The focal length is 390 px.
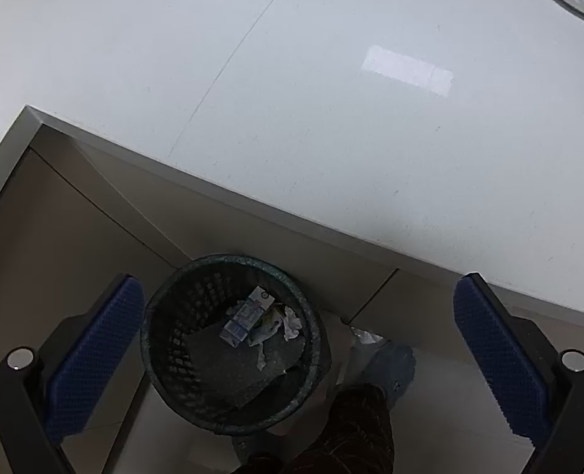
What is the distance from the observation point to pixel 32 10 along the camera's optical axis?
387 mm

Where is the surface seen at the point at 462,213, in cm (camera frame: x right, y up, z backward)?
(12.5, 1.4, -26.4)

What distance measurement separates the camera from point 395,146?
284 mm

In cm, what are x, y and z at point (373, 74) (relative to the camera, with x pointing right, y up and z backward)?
(7.0, 13.8, -30.6)

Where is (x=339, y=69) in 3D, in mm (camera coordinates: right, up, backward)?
(41, 144, -310)

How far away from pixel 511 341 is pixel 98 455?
3.665ft

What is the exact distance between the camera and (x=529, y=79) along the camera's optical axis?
298 mm

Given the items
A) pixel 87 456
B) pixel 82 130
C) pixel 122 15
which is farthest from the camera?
pixel 87 456

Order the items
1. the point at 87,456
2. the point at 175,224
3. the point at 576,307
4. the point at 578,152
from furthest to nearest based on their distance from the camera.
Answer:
the point at 87,456 → the point at 175,224 → the point at 578,152 → the point at 576,307

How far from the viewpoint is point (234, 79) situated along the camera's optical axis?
0.313 m

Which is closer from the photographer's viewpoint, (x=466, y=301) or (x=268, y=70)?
(x=466, y=301)

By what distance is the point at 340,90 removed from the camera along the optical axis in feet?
0.995

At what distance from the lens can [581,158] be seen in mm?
269

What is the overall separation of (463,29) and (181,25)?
292mm

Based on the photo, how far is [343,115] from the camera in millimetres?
295

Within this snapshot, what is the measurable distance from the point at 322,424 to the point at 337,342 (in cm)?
23.6

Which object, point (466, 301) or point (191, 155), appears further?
point (191, 155)

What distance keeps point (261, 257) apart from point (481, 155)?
36.4 cm

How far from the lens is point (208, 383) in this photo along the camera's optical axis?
65.7 centimetres

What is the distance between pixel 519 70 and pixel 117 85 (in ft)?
1.289

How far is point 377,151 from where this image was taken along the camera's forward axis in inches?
11.16

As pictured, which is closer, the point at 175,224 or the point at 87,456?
the point at 175,224

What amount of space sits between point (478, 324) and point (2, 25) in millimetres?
650
